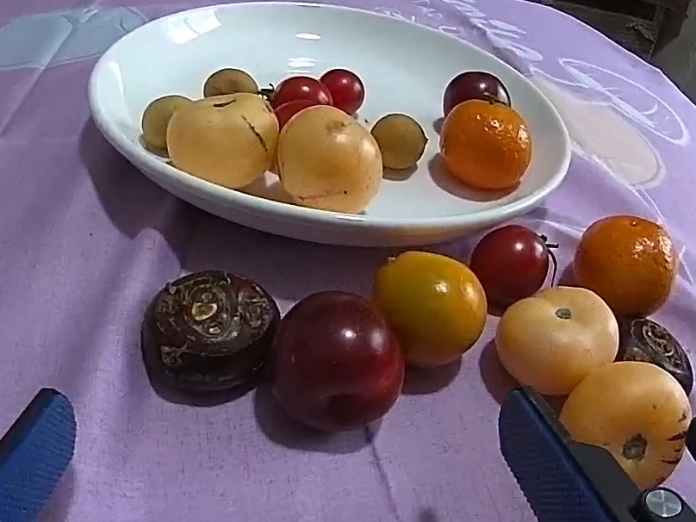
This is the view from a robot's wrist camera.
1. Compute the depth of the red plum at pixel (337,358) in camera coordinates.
13.9cm
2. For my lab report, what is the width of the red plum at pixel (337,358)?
3.8cm
